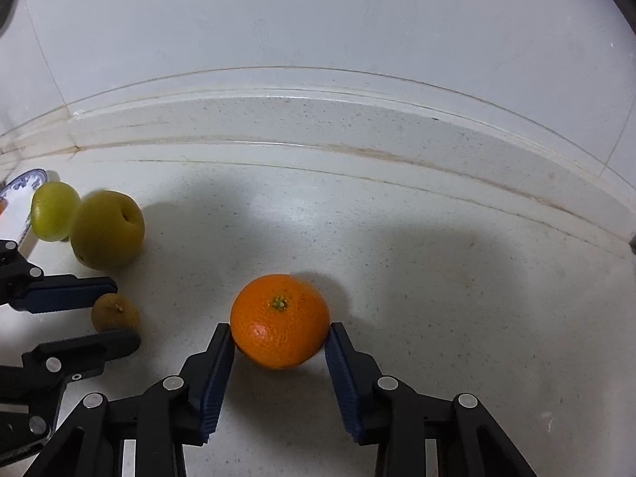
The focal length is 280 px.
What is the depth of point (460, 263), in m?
0.140
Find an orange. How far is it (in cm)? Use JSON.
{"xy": [279, 316], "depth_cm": 10.1}
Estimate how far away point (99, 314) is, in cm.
11.6
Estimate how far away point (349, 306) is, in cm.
13.3
